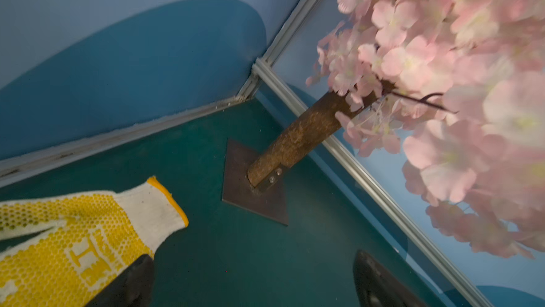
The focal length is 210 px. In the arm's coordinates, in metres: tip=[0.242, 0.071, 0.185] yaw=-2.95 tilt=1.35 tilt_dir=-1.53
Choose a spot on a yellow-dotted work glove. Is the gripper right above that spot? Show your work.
Yellow-dotted work glove: pixel (67, 235)
Going straight down, the gripper lands: below the picture
Error right in the picture ≈ -0.090 m
Error up in the picture ≈ 0.047 m
Picture right, in the arm's axes = (cos(yaw), sin(yaw)) = (cos(-2.95), sin(-2.95)) = (-0.982, -0.190)
Picture up, in the arm's axes = (-sin(yaw), cos(yaw)) = (0.190, -0.982)
Move = error right × picture right + error up × picture up = -0.090 × (-0.982, -0.190) + 0.047 × (0.190, -0.982) = (0.097, -0.029) m
Target = tip + move = (0.242, 0.071) + (0.097, -0.029) = (0.339, 0.042) m
Distance to move = √(0.097² + (-0.029)²) = 0.101 m
Lined up (within 0.02 m)? 0.101 ≥ 0.02, so no
